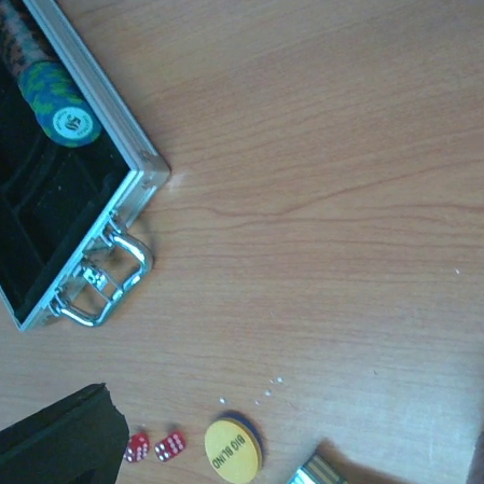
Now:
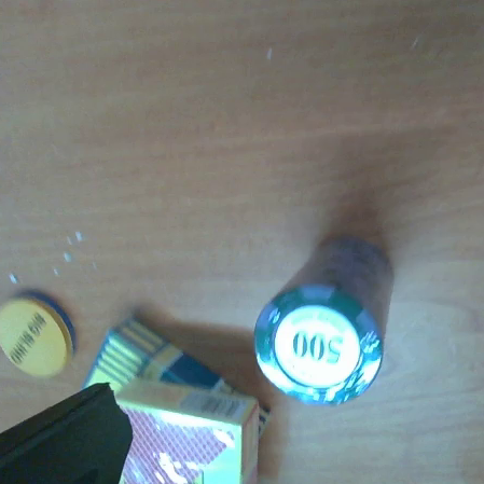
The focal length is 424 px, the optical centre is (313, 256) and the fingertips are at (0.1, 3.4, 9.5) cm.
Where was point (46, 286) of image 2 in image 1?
[247, 411]
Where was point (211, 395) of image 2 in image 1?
out of view
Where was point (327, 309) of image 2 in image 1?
out of view
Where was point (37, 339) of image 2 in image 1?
[235, 453]
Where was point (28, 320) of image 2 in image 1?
[232, 438]
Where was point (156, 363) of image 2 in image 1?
out of view
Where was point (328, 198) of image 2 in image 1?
out of view
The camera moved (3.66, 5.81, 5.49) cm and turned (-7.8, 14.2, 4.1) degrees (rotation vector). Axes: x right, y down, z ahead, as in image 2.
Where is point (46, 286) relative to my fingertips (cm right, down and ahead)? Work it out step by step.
In image 1: (247, 411)
Lens distortion: small
Corrected for the turn = (247, 411) rotated by (7.8, -14.2, -4.1) degrees = (148, 364)
Shift in x = 148 - 46 = 102 px
Pixels from centre = 148 - 313 = -165 px
Depth = (focal length · move right - pixels from centre · move ahead) / shift = (424 · 3.66 - (-165) · 5.49) / 102 = (1551.84 - (-905.85)) / 102 = 2457.69 / 102 = 24.1 cm
Right of the camera = (x - centre x) · depth / focal length = (46 - 313) · 24.1 / 424 = -15.2 cm
Down from the camera = (y - centre y) · depth / focal length = (286 - 256) · 24.1 / 424 = 1.7 cm
From the fingertips = (right, down, depth) - fingertips = (-15.2, 1.7, 24.1) - (0.1, 3.4, 9.5) = (-15.3, -1.7, 14.6) cm
If I closed now, would that point be between the fingertips? no
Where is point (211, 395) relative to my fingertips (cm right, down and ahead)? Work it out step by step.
In image 1: out of view, so can't triangulate
Depth ≈ 19.8 cm
Right of the camera = (x - centre x) · depth / focal length = (211 - 313) · 19.8 / 424 = -4.8 cm
Down from the camera = (y - centre y) · depth / focal length = (395 - 256) · 19.8 / 424 = 6.5 cm
From the fingertips = (right, down, depth) - fingertips = (-4.8, 6.5, 19.8) - (0.1, 3.4, 9.5) = (-4.9, 3.1, 10.3) cm
If I closed now, would that point be between the fingertips? no
